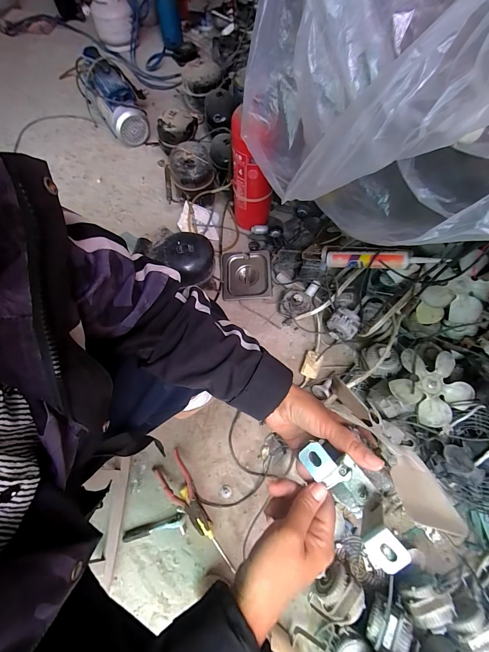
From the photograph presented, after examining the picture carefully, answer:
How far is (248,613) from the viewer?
0.242 meters

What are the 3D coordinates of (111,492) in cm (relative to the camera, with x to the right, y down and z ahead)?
(-32.3, 40.0, 69.3)

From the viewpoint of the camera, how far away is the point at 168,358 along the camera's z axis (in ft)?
1.078

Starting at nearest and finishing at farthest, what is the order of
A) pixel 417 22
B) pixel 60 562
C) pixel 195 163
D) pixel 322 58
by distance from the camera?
pixel 60 562
pixel 417 22
pixel 322 58
pixel 195 163

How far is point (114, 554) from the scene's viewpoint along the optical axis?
63.2 centimetres

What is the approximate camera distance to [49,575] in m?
0.185

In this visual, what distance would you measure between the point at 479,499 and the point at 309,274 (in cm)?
67.0

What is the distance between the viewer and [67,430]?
277 millimetres

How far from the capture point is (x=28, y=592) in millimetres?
170

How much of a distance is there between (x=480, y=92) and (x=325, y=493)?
1.346ft

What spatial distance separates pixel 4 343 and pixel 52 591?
0.164 metres

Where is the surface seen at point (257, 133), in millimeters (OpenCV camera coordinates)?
(27, -413, 597)

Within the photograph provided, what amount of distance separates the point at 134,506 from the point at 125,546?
3.09 inches

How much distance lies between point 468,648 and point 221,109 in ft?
5.174

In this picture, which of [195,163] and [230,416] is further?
[195,163]

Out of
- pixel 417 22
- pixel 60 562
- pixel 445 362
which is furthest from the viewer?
pixel 445 362

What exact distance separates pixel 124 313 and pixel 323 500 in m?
0.275

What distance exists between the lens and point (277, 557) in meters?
0.256

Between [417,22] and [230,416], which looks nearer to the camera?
[417,22]

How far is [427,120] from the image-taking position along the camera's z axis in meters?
0.305

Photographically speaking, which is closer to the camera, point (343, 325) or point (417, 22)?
point (417, 22)

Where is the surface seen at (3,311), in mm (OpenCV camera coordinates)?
(-134, -8, 153)

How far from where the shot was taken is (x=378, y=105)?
1.121 ft
